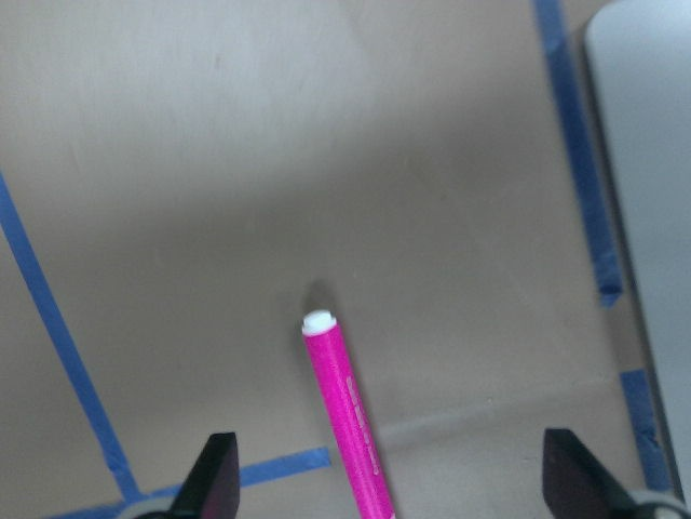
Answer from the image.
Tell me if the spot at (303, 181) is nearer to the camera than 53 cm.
yes

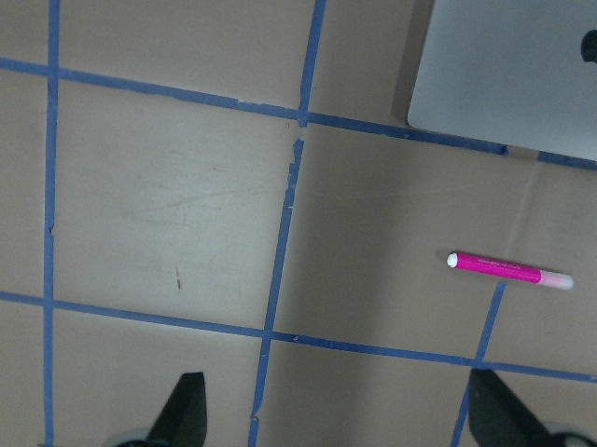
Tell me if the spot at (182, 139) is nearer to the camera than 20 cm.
no

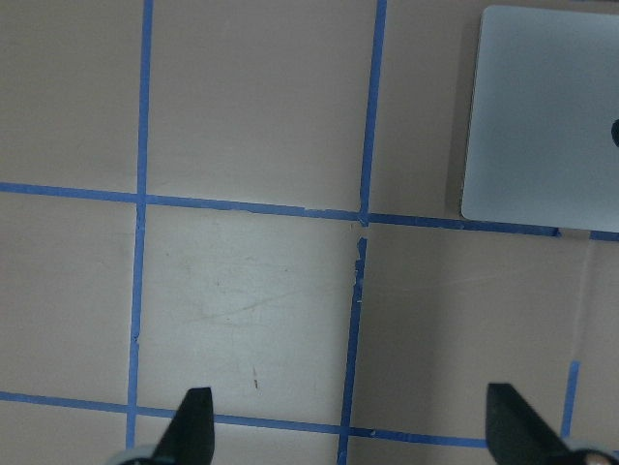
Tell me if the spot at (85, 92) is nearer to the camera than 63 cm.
yes

